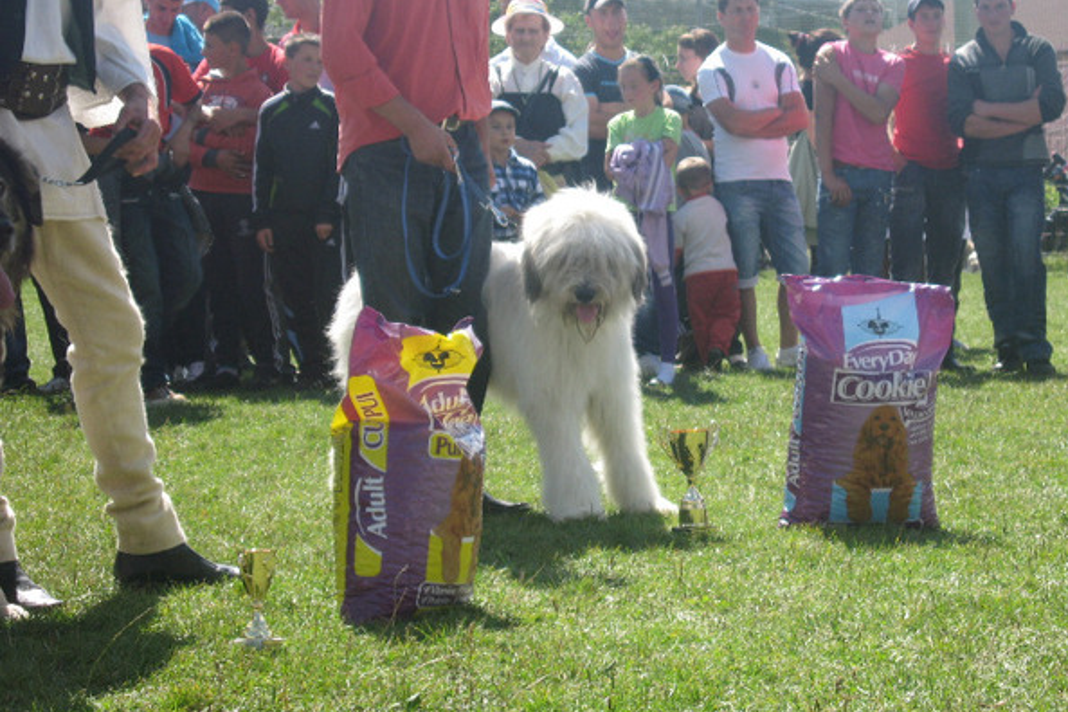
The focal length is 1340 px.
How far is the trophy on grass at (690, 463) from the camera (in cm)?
452.7
